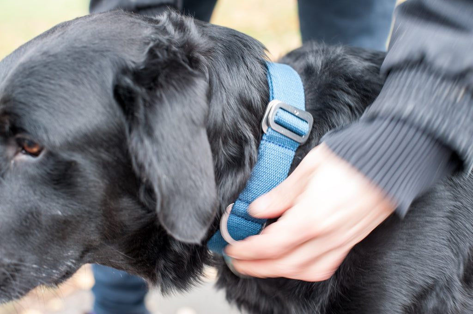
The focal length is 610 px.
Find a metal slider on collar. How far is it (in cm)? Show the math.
Position in the image: (282, 128)
Edges: (264, 112), (310, 130)
Size in pixels = √((310 - 264)² + (130 - 112)²) = 49 px
True size ≈ 3.8 cm
Depth = focal length · true size / size in pixels = 610 · 3.8 / 49 = 47.3 cm
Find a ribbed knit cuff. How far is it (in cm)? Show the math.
Position in the image: (393, 157)
Edges: (328, 133), (444, 176)
Size in pixels = √((444 - 328)² + (176 - 133)²) = 124 px
True size ≈ 8.5 cm
Depth = focal length · true size / size in pixels = 610 · 8.5 / 124 = 41.8 cm
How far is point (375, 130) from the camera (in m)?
0.427
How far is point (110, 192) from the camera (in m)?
0.484
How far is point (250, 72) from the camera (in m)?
0.501
